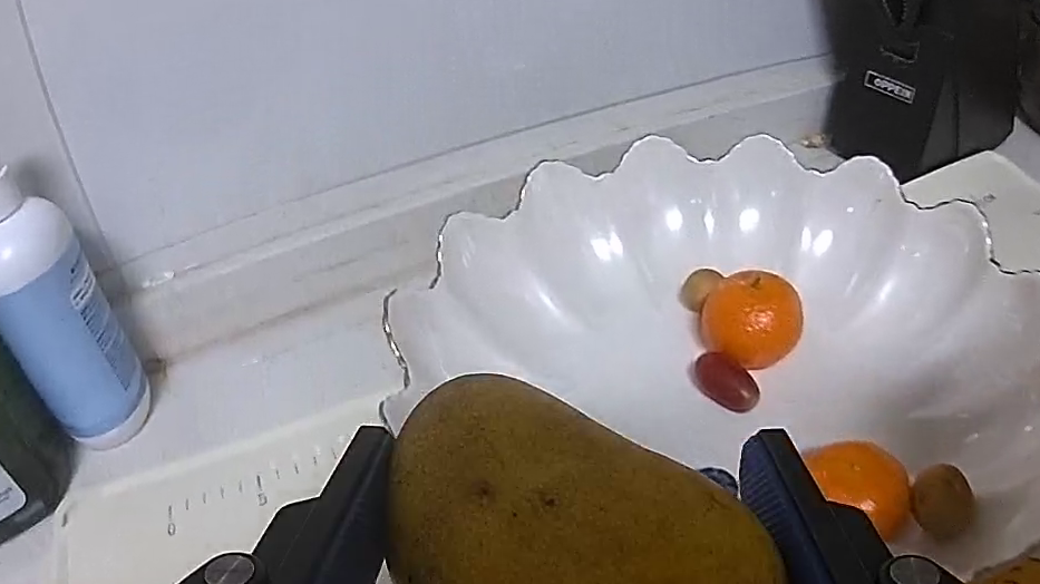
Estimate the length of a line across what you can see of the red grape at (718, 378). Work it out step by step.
Physical span: about 3.4 cm
Opposite edges: (694, 361), (756, 405)
Span in pixels = sqrt((756 - 694)^2 + (405 - 361)^2) = 76 px
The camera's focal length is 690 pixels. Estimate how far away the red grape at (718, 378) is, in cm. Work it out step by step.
Distance = focal length * physical span / span in pixels = 690 * 3.4 / 76 = 30.9 cm
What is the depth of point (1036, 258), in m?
0.379
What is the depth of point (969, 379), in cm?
27.3
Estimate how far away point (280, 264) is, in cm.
36.4
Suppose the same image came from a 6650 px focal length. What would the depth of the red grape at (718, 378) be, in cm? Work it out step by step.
Distance = focal length * physical span / span in pixels = 6650 * 3.4 / 76 = 297.5 cm
